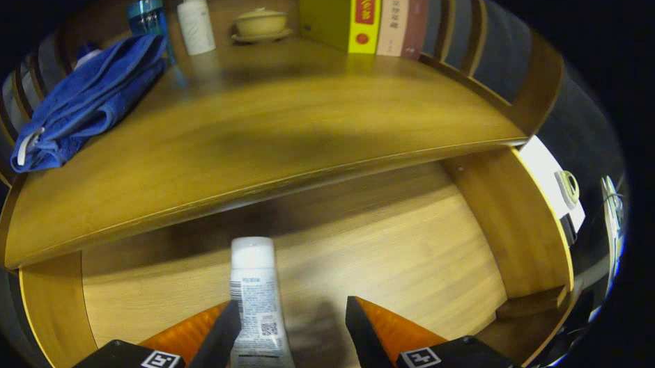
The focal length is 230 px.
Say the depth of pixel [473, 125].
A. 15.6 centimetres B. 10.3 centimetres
A
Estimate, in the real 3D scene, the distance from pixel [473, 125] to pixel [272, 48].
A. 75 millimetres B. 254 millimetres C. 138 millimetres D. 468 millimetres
B
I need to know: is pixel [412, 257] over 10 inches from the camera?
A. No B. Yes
A
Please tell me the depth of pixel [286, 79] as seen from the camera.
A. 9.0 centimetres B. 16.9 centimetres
B
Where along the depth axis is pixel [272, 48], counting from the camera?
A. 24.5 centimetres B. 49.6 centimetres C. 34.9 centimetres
A
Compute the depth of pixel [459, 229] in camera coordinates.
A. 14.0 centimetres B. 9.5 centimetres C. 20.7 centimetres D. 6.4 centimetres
C
